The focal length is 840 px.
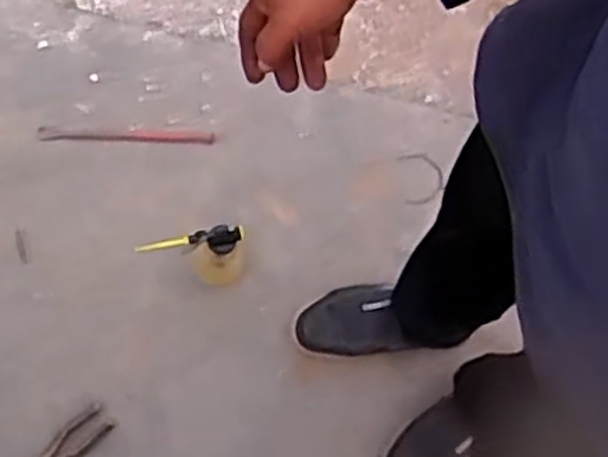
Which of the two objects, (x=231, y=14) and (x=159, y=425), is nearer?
(x=159, y=425)

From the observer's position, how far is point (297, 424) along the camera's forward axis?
122.7cm

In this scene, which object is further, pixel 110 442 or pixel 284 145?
pixel 284 145

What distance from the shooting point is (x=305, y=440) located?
1225 millimetres

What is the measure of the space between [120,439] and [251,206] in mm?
402

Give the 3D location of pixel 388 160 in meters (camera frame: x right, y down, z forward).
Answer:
(0.126, -0.104, 1.348)

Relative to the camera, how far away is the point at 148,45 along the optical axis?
4.455 ft

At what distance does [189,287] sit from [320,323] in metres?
0.200

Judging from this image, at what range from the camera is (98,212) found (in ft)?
4.155

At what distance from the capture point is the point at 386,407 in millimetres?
1237

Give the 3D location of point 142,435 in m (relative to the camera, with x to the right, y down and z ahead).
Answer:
(-0.229, 0.295, 1.181)

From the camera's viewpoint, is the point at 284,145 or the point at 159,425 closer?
the point at 159,425

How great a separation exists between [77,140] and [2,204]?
155 millimetres

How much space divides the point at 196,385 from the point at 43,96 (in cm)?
52.0

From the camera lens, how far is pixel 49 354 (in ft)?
3.954

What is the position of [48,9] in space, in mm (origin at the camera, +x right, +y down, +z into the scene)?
(-423, -365, 1353)

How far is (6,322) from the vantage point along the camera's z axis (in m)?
1.209

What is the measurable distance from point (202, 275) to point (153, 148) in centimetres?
21.4

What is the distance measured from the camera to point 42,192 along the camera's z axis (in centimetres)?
126.1

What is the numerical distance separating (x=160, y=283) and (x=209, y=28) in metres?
0.430

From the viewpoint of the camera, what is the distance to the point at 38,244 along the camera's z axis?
124.2 centimetres
